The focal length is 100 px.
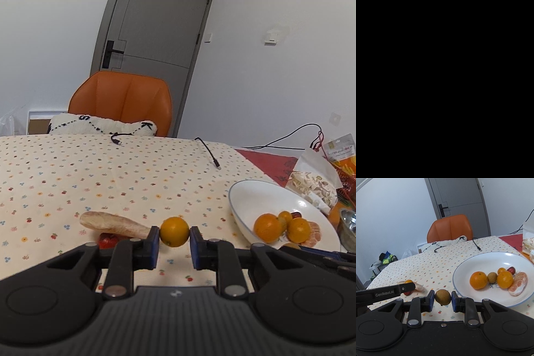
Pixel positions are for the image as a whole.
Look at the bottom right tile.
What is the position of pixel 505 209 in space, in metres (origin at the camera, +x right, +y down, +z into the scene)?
(0.742, -0.708, 0.941)

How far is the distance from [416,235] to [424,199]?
67.6 cm

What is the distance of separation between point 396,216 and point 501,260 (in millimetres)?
1896

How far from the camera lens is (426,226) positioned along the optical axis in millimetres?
1685

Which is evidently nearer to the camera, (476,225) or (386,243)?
(476,225)

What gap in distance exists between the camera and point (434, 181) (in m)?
1.276

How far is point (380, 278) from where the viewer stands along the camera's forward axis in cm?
45.9

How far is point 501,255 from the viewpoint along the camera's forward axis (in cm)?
27.3

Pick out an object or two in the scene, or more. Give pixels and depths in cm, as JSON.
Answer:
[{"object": "brown longan", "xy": [442, 297], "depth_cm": 12.6}, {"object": "white plate", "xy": [468, 267], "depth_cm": 28.5}]

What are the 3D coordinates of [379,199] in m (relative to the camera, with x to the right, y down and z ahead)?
(-1.276, -1.332, 1.342)

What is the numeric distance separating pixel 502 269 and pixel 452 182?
5.868 ft

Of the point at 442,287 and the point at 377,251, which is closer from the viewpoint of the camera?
the point at 442,287

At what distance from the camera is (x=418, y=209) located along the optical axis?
1.535 m

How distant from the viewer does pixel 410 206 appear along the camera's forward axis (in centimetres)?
148.8

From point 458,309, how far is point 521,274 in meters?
0.188

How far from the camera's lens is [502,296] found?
0.185 m

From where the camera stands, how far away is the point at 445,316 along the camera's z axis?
193 millimetres
